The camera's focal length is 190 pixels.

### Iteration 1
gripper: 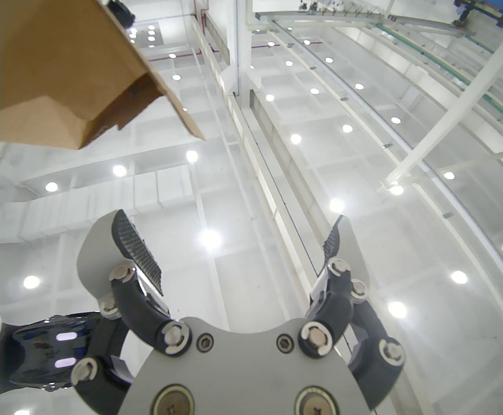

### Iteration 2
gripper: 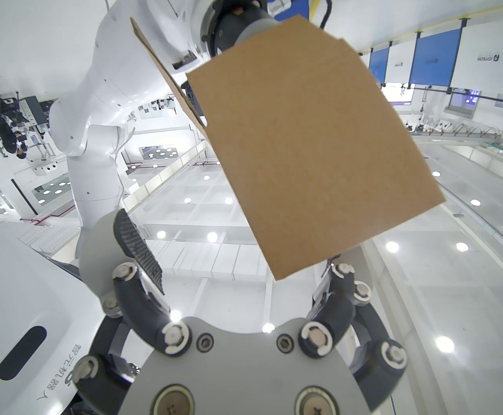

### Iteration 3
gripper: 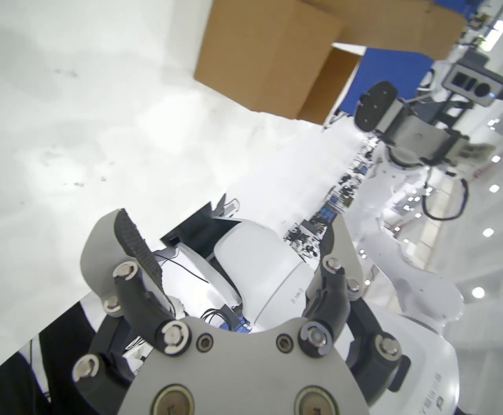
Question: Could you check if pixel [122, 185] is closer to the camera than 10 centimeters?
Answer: No

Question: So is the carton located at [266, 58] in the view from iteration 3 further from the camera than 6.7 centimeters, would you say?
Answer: Yes

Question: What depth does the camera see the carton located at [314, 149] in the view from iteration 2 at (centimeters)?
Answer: Approximately 8 centimeters.

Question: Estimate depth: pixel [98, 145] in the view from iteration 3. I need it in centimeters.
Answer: The depth is 16 centimeters.

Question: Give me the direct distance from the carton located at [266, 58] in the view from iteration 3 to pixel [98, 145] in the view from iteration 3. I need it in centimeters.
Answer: Just about 16 centimeters.

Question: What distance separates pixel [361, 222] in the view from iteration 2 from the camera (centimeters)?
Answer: 7 centimeters from the camera.

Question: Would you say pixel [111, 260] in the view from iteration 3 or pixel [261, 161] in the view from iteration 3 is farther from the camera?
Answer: My answer is pixel [261, 161] in the view from iteration 3.

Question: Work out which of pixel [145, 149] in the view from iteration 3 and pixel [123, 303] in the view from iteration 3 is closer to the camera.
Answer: Pixel [123, 303] in the view from iteration 3 sits closer.

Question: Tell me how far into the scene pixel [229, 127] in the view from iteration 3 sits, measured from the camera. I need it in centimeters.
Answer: I'd estimate 27 centimeters.

